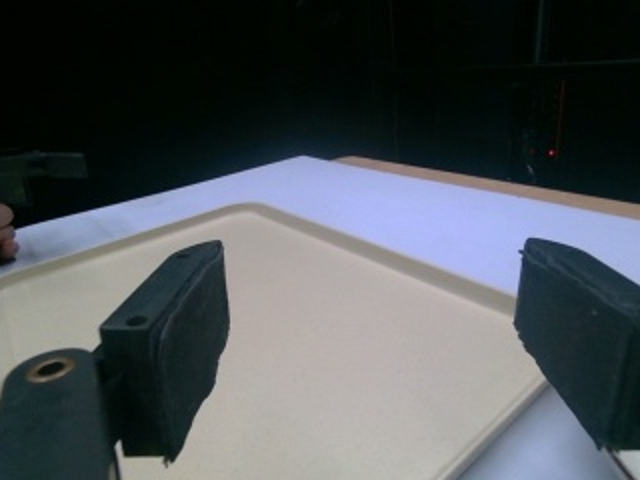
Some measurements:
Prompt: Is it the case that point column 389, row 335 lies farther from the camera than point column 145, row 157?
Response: No.

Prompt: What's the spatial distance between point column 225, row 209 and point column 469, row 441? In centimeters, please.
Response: Roughly 37.3 cm in a straight line.

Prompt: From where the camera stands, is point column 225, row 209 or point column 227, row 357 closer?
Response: Point column 227, row 357 is in front.

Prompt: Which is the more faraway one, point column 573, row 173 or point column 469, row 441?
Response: Point column 573, row 173.

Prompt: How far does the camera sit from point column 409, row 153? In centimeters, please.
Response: Approximately 174.3 cm.

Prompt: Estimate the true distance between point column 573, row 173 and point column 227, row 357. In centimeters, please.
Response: That's roughly 185.7 cm.

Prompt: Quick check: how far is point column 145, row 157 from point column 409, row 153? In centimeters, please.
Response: About 103.8 cm.

